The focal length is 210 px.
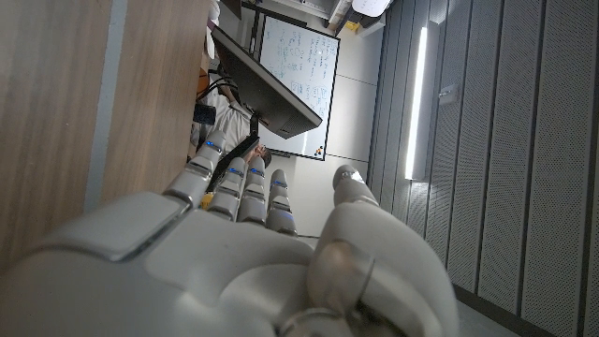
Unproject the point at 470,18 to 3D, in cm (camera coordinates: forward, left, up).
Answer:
(149.9, -126.3, 103.7)

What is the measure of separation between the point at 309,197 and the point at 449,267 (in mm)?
1296

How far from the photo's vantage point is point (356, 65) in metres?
2.438

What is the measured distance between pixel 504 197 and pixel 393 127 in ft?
3.682

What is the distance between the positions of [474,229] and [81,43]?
1.767 m

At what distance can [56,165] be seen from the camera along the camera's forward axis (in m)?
0.140

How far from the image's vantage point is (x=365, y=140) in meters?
2.484

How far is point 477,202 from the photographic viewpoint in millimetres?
1304

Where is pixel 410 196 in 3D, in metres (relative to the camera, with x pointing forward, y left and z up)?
(1.816, -1.006, -0.182)

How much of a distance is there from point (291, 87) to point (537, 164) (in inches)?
69.23

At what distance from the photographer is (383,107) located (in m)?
2.342

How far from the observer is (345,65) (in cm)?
240.8

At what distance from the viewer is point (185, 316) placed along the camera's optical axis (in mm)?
47

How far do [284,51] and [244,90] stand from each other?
4.959 ft

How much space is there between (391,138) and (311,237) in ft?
4.253

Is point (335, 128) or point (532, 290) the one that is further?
point (335, 128)

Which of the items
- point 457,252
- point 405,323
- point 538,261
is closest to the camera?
point 405,323

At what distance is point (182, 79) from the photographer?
346mm

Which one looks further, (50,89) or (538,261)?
(538,261)

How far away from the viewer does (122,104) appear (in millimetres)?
200

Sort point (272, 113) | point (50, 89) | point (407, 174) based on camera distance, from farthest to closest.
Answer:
point (407, 174) → point (272, 113) → point (50, 89)

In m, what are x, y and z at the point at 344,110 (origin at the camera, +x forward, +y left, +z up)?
(2.411, -0.575, 0.674)

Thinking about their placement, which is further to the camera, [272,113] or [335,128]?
[335,128]
